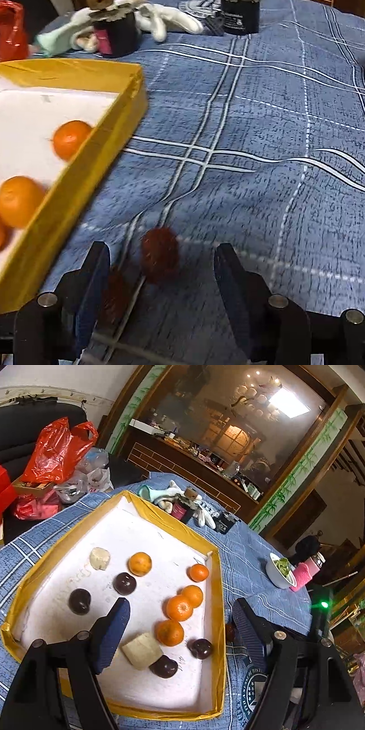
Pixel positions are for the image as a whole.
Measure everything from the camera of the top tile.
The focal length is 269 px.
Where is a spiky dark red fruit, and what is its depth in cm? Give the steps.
Pixel: (160, 255)
Edges: (159, 227), (159, 281)
Apparent span = 281 − 227 = 54 px
Real span ≈ 2.9 cm
Distance from the camera = focal length × real span / apparent span = 269 × 2.9 / 54 = 14.4 cm
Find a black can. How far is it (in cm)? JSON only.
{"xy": [239, 17], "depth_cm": 30.9}
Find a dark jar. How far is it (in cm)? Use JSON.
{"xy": [118, 34], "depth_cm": 29.8}
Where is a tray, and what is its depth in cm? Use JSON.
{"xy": [59, 210], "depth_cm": 15.0}
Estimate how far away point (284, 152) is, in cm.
18.5
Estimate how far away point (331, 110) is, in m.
0.21
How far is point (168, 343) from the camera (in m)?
0.12
